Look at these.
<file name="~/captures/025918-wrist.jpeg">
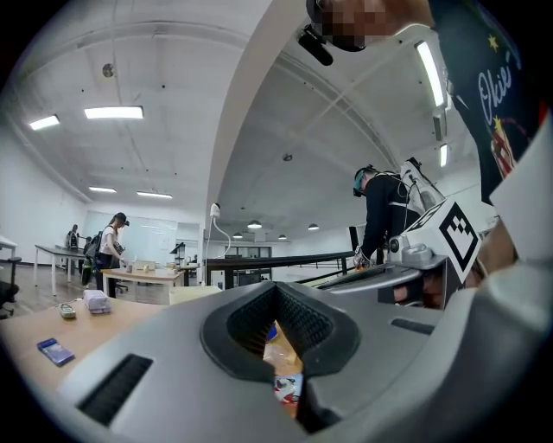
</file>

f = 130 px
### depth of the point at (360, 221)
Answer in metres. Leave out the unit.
6.29

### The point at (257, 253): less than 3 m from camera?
Nope

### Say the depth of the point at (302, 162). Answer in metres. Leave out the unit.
3.41

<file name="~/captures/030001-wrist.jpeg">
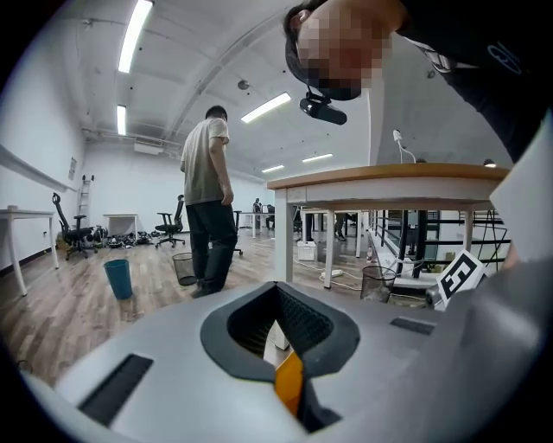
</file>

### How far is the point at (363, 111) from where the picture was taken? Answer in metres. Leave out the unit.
2.67

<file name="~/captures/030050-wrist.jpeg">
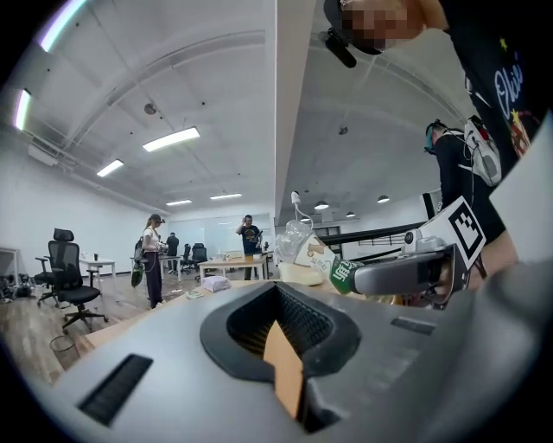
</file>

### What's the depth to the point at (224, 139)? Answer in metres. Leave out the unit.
2.93

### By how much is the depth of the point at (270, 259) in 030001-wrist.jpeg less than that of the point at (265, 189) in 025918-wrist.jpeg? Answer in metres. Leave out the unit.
2.72

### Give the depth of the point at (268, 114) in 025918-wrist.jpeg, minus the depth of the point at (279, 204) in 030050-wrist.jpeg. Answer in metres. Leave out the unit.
-1.87

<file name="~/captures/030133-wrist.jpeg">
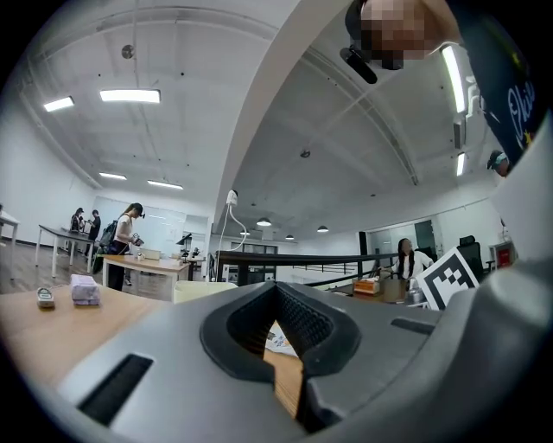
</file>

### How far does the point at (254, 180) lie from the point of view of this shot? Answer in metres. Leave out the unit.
4.17

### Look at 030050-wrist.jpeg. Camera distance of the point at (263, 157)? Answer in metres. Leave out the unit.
3.88

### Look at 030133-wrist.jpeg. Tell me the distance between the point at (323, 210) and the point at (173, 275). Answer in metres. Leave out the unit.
6.15

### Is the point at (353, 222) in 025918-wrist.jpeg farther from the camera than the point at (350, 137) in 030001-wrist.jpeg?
Yep

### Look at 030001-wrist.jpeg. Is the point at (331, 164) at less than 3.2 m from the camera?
Nope

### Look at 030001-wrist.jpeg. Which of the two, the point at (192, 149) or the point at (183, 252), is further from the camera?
point at (183, 252)

